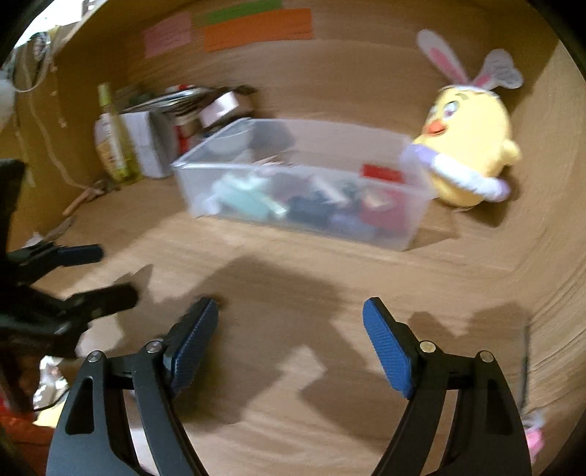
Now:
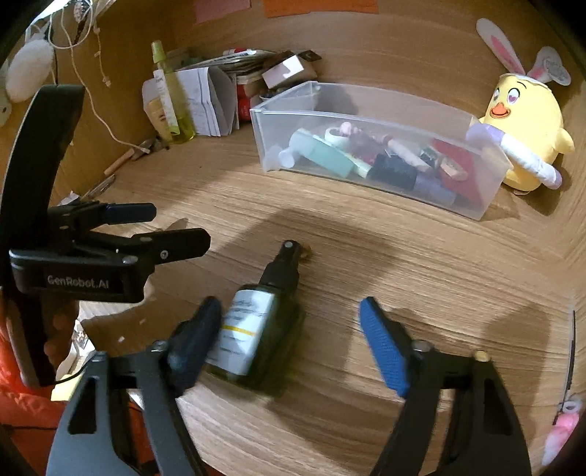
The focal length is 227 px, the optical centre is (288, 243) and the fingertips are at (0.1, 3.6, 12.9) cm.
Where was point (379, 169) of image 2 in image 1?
[293, 212]
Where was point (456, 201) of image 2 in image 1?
[377, 234]
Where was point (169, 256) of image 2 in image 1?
[103, 312]
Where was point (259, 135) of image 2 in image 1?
[184, 186]
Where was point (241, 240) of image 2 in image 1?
[169, 289]
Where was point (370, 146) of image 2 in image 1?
[291, 186]
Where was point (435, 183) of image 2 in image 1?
[353, 219]
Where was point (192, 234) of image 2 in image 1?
[121, 290]
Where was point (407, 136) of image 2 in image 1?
[327, 173]
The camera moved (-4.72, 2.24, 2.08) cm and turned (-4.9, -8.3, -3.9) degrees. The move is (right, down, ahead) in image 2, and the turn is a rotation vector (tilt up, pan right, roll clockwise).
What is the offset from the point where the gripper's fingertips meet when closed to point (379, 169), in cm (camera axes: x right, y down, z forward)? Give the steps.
In image 1: (293, 212)
Lens distortion: too large to triangulate
Depth ≈ 19.6 cm
Right of the camera ≈ 8.7 cm
Down from the camera ≈ -7.0 cm
From the fingertips = (right, down, depth) − fingertips = (8.7, -7.0, 19.6) − (0.1, 3.6, 12.9) = (8.6, -10.6, 6.7) cm
If I closed now, would that point be between the fingertips? no
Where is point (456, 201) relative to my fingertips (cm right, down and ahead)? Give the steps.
In image 1: (377, 234)
Lens distortion: too large to triangulate
Depth ≈ 17.3 cm
Right of the camera ≈ 16.3 cm
Down from the camera ≈ -4.1 cm
From the fingertips = (right, down, depth) − fingertips = (16.3, -4.1, 17.3) − (0.1, 3.6, 12.9) = (16.2, -7.7, 4.4) cm
If I closed now, would that point be between the fingertips? no
